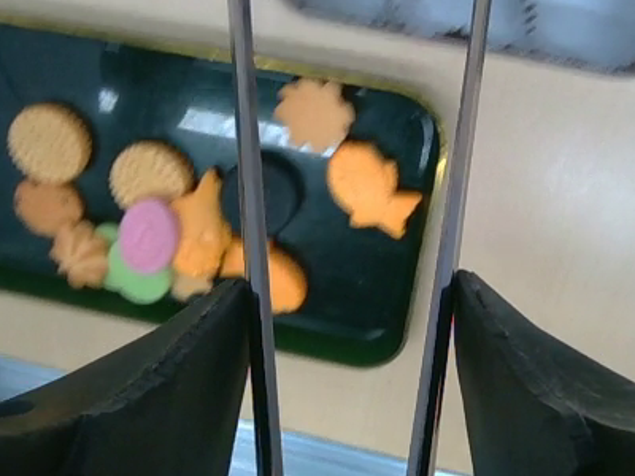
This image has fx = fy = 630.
Query: Length of the straight line joining the surface at (123, 448) and the surface at (550, 75)?
A) 299 millimetres B) 153 millimetres
Result: A
Query: From where the camera is, is the surface at (373, 287) the more distant one compared to the surface at (550, 75)?
A) Yes B) No
Result: A
Query: The surface at (305, 18) to the surface at (494, 368), how far?
A) 133 millimetres B) 275 millimetres C) 64 millimetres D) 567 millimetres
Result: B
Query: Quick one: depth of the surface at (123, 448)?
A) 35 millimetres B) 74 millimetres
Result: B
